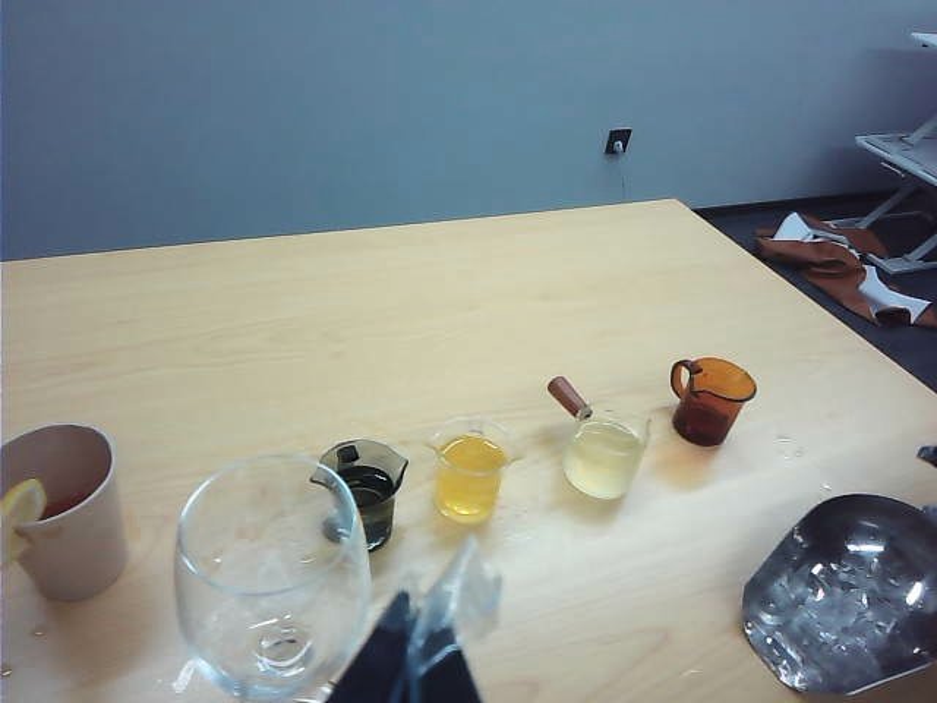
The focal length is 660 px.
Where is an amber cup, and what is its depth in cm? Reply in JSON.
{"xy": [713, 391], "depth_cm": 57.4}
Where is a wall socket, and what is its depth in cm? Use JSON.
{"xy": [617, 135], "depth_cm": 230.6}
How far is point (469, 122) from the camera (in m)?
1.994
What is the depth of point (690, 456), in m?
0.596
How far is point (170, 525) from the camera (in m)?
0.471
